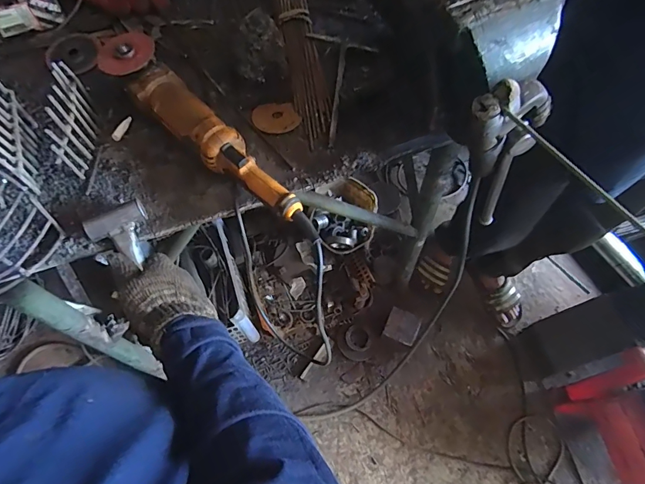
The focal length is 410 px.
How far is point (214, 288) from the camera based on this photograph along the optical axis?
1.314 metres

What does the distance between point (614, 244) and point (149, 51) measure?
148.6 centimetres

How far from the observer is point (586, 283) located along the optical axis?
1.400 m

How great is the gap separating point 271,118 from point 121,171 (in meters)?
0.231

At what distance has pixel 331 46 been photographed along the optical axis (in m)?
0.667

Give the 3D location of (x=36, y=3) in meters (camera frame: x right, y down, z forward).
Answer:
(-0.478, -0.398, 0.679)

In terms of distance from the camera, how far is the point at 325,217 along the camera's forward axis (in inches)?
49.46

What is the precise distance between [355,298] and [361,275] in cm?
9.1

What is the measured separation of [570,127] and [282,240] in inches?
35.71

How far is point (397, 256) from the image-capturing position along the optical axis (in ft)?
4.507

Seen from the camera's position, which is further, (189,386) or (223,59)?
(223,59)

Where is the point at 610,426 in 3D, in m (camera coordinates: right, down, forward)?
(0.745, 0.478, 1.052)

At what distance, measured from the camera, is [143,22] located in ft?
2.316

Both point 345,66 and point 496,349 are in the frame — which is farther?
point 496,349

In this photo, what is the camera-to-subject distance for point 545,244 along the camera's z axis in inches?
43.04

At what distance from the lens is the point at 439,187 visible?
0.795 meters

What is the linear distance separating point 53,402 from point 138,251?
0.237 metres

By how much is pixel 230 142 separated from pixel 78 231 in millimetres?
231

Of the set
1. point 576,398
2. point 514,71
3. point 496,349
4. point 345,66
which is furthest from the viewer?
point 496,349

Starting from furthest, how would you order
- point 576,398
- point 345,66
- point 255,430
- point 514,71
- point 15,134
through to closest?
1. point 576,398
2. point 345,66
3. point 15,134
4. point 514,71
5. point 255,430

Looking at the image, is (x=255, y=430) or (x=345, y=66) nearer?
(x=255, y=430)

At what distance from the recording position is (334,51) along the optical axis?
66.7 centimetres

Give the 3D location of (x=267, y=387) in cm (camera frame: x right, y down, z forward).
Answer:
(-5.0, 13.5, 37.5)
